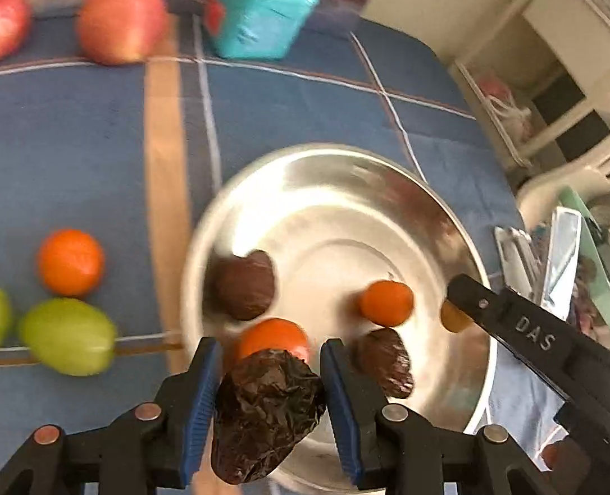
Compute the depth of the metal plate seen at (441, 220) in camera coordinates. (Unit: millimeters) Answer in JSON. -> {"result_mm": 265}
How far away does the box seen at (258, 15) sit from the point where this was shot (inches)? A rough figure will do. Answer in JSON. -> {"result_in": 9}
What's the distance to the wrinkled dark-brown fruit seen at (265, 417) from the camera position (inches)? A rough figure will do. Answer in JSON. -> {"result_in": 4}
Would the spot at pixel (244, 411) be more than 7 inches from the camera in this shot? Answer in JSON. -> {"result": false}
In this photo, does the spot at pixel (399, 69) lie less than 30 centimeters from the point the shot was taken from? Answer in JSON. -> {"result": false}
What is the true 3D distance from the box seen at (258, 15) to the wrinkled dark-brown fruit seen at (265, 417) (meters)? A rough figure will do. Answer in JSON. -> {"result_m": 0.28}
